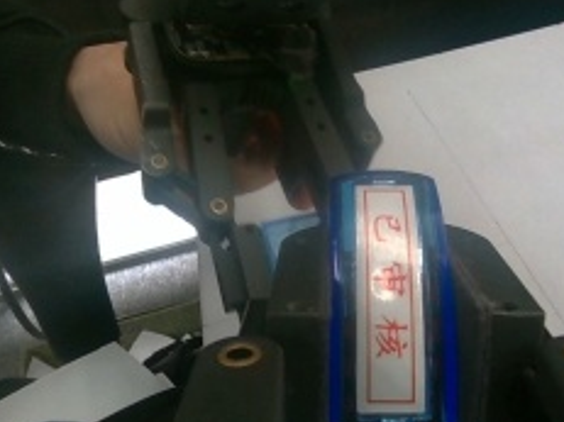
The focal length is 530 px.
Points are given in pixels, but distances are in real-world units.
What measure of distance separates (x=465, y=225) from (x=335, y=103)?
189 mm

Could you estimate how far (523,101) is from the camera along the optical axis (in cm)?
42.4

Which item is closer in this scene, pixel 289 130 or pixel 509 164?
pixel 289 130

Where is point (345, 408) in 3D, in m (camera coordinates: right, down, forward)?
(0.009, 0.029, 0.076)

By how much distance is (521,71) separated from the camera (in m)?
0.453

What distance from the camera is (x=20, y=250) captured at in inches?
17.33

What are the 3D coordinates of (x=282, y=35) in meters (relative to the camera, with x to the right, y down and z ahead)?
(0.001, -0.060, 0.185)

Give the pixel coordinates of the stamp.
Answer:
(389, 303)

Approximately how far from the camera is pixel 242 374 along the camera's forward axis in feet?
0.212

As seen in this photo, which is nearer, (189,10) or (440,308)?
(440,308)

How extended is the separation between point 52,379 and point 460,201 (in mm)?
305

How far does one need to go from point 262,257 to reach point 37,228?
0.328 m

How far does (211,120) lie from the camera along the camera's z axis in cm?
17.3

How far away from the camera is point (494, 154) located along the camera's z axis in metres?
0.386

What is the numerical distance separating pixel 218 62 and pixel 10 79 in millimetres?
140

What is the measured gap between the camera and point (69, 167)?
297 millimetres

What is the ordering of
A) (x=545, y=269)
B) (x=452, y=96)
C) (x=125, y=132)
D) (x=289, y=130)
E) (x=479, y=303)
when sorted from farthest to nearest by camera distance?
(x=452, y=96)
(x=545, y=269)
(x=125, y=132)
(x=289, y=130)
(x=479, y=303)

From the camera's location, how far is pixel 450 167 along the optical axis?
0.386 metres
